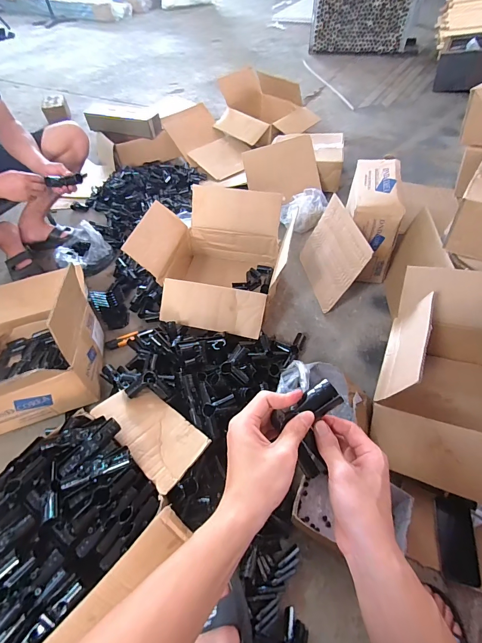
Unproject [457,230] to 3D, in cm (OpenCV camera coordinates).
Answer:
(51.5, -21.5, 77.8)

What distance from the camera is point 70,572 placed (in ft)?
1.82

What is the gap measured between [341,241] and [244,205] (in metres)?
0.35

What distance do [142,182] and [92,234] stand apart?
0.44 meters

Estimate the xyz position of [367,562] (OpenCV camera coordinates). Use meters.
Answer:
(0.115, 0.218, 0.296)

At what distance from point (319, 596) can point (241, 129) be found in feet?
6.37

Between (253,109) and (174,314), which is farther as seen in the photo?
(253,109)

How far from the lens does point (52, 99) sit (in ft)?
7.08

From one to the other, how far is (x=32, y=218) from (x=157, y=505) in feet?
3.83

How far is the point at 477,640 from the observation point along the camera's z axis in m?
0.58

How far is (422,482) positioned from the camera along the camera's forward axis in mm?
671

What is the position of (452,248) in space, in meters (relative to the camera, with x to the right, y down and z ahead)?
(0.525, -0.180, 0.812)

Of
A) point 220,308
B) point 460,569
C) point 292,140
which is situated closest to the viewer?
point 460,569

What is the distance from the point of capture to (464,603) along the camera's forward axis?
614mm

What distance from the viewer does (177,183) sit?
1550 millimetres

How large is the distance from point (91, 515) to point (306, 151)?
1.46 metres

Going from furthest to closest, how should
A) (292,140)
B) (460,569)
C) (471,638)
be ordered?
(292,140) > (460,569) > (471,638)

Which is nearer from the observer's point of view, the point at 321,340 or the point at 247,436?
the point at 247,436

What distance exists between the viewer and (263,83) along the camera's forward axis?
1.91 meters

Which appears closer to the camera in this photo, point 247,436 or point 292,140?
point 247,436

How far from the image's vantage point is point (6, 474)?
641mm

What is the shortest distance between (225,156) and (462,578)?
180.1 centimetres

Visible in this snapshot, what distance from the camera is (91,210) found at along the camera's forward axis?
150.4 cm
